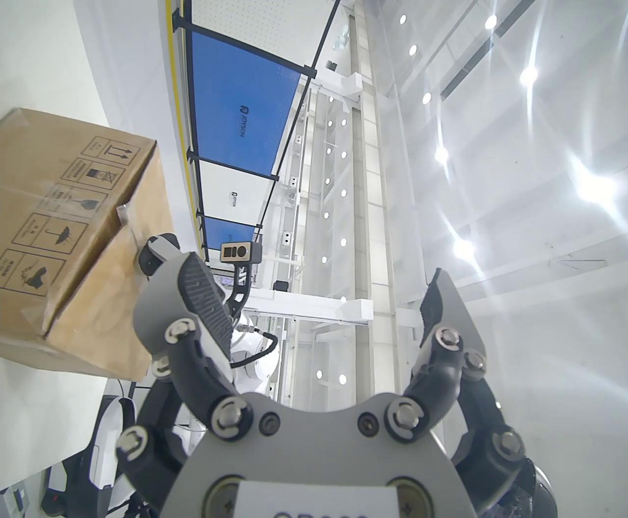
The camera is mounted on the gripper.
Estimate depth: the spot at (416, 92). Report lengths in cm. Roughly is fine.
887 cm from the camera.
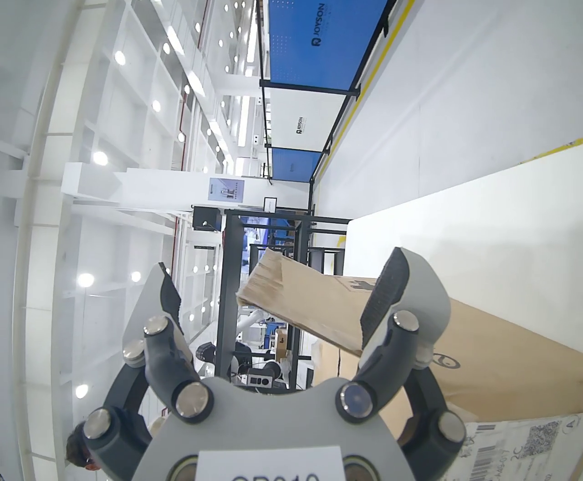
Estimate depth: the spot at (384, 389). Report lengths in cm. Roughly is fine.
6 cm from the camera.
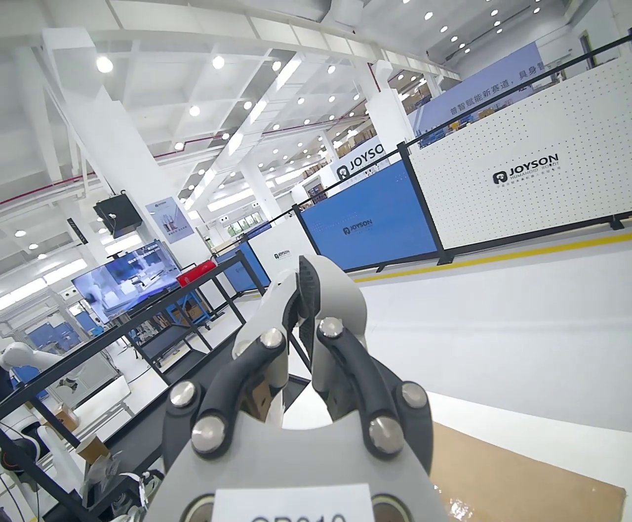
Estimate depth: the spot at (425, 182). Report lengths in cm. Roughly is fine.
209 cm from the camera.
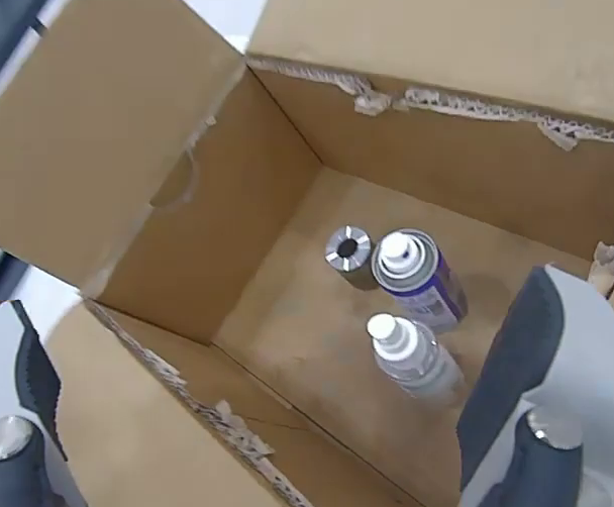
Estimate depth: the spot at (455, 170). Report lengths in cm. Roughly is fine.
35 cm from the camera.
